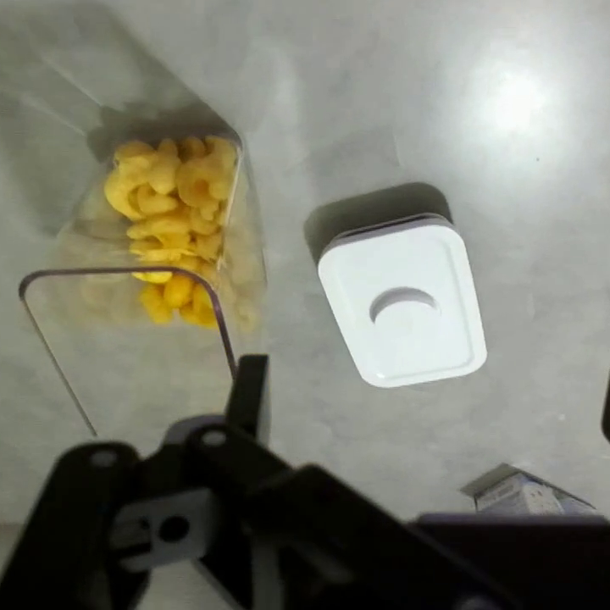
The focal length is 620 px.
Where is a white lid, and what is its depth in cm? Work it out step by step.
Position in the image: (396, 276)
Edges: (337, 321), (473, 287)
Size in the image = √((473 - 337)² + (321 - 287)²) = 140 px
True size ≈ 10.5 cm
Depth = focal length × true size / size in the image = 620 × 10.5 / 140 = 46.5 cm
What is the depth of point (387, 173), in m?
0.426
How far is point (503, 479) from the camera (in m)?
0.689
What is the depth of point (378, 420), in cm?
62.3
